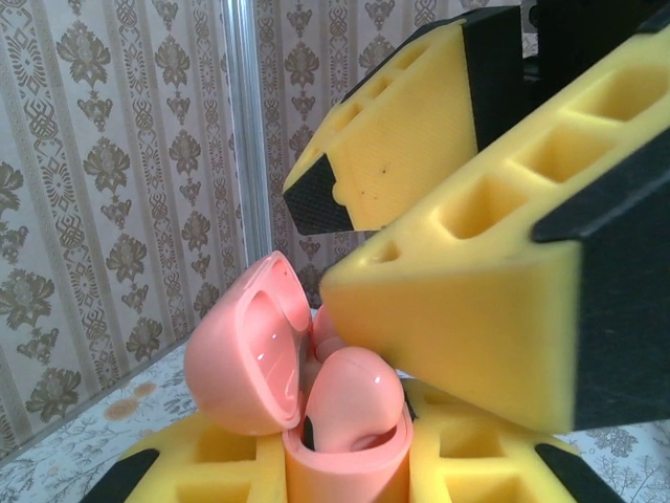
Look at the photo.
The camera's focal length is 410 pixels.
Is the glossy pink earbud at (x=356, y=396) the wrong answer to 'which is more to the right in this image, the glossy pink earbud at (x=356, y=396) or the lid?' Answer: No
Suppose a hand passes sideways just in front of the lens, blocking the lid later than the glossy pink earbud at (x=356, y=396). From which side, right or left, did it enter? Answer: Right
